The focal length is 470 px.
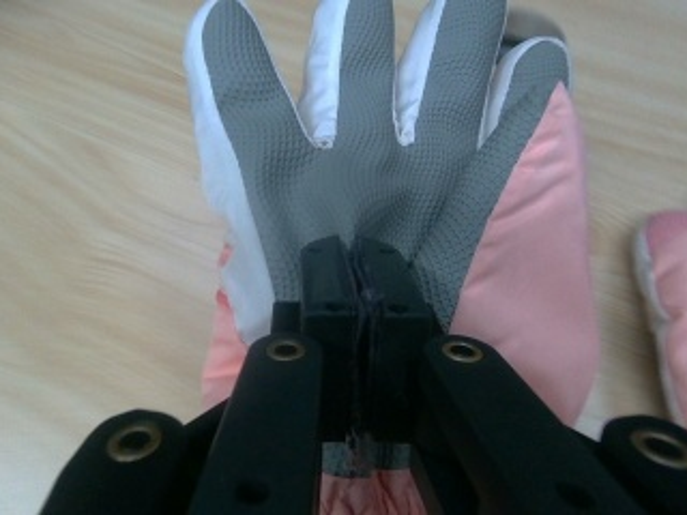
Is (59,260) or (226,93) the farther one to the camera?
(59,260)

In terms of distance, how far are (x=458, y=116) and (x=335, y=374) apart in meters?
0.107

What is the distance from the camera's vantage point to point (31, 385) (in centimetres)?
16.7

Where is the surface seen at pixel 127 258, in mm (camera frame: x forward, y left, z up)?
(193, 93, 0)

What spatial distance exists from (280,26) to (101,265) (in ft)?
0.549

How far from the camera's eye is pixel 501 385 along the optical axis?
6.7 centimetres

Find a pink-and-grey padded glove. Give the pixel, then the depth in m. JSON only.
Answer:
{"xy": [383, 162], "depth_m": 0.148}

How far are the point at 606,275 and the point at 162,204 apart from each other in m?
0.188

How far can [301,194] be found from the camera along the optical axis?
13.5 cm

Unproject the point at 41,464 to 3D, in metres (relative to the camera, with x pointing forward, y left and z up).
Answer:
(0.154, 0.106, -0.073)

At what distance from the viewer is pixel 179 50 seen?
0.836ft

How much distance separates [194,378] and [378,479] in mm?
104

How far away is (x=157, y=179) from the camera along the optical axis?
212mm

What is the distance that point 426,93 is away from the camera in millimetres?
159

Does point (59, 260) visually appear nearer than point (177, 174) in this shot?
Yes

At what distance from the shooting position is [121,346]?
0.175m

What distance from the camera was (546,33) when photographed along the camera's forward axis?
259 millimetres

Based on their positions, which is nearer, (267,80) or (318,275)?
(318,275)
